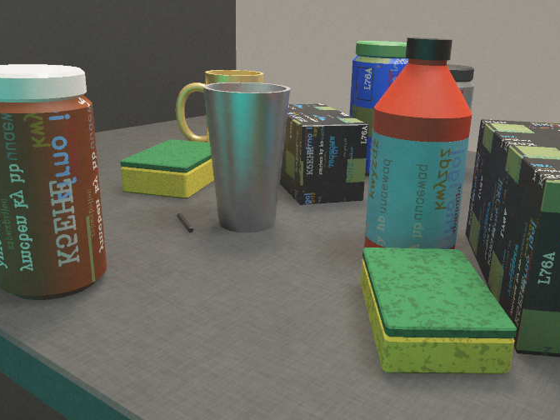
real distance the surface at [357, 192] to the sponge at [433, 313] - 0.27 metres
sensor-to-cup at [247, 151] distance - 0.43 metres
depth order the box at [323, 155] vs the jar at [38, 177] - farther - the box
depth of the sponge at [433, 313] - 0.28 metres
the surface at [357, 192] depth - 0.54 metres
